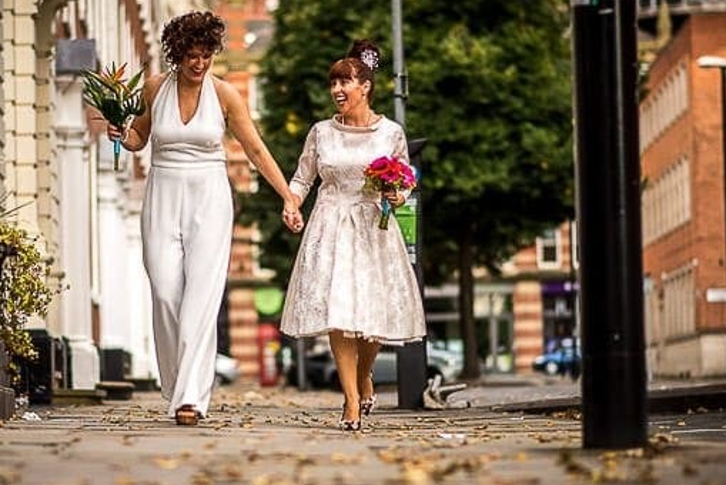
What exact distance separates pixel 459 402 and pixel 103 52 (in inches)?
513

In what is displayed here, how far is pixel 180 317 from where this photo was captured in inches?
480

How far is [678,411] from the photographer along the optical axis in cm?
1849

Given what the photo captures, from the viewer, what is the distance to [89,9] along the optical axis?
32834 millimetres

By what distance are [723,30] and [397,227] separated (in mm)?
62606

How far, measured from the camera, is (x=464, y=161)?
45.4 metres

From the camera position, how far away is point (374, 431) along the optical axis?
12656 millimetres

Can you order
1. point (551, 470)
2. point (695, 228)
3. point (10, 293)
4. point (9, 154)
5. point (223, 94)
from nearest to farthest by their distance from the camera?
point (551, 470) < point (223, 94) < point (10, 293) < point (9, 154) < point (695, 228)

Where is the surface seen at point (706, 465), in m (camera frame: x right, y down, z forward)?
(1.22, 0.79, 8.26)

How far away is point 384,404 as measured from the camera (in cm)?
2596

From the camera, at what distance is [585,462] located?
8.55 m

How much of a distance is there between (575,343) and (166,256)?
53788 millimetres

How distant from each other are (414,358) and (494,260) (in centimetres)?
2802

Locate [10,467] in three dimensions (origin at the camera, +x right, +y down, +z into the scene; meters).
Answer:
(-1.24, 0.79, 8.13)

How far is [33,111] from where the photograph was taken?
22.6 meters

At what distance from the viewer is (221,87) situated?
12.6 meters

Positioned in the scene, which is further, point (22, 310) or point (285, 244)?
point (285, 244)

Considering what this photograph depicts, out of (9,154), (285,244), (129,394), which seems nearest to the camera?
(9,154)

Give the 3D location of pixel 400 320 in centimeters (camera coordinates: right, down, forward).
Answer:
(21, 43, 1296)

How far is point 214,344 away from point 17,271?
12.1 ft

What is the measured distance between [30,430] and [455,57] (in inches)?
1335

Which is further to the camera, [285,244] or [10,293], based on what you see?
[285,244]

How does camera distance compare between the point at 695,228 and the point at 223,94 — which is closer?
the point at 223,94
